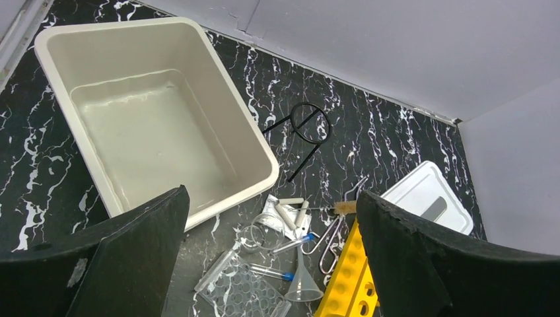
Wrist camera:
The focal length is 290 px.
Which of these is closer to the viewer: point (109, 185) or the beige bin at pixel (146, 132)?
It's point (109, 185).

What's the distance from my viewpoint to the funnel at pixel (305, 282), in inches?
19.4 in.

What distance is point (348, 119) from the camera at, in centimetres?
I'd say 71.9 cm.

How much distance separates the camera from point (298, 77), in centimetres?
69.8 cm.

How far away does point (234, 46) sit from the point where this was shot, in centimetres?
64.7 cm from the camera.

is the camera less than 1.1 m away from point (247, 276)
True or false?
True

